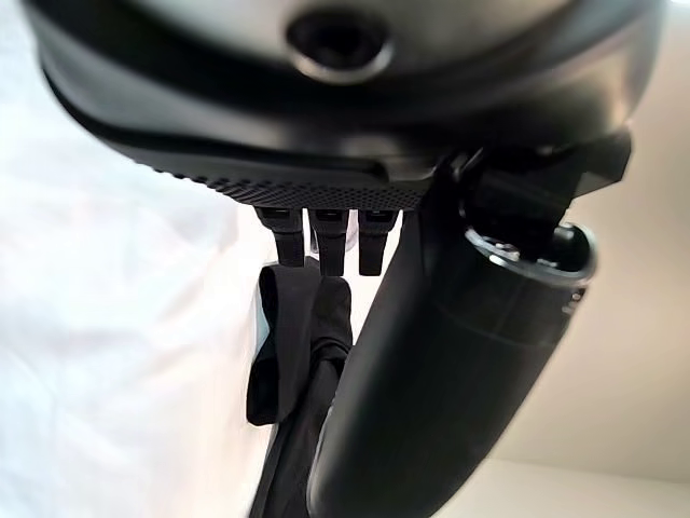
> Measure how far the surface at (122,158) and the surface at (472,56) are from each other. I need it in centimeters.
20.2
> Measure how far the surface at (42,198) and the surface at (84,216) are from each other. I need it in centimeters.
2.3
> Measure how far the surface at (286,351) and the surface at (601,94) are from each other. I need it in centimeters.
26.4
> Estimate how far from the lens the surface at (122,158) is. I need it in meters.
0.179
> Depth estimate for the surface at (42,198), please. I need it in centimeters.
17.6
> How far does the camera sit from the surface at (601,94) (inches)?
2.0
